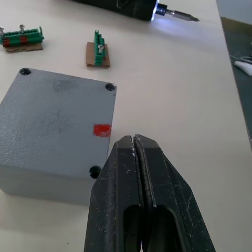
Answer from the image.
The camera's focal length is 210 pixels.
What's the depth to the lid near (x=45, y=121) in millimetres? 122 millimetres
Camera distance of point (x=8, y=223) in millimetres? 135 millimetres
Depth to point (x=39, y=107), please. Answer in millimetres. 127 millimetres
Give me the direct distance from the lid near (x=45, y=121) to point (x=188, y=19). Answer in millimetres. 305 millimetres
